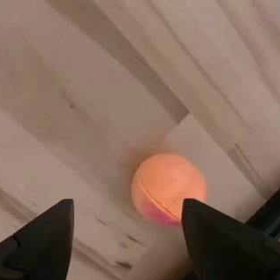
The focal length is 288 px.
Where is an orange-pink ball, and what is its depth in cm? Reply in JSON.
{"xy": [169, 189], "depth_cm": 18.4}
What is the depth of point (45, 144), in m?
0.201
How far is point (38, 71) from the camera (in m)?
0.187
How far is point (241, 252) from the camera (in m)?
0.069
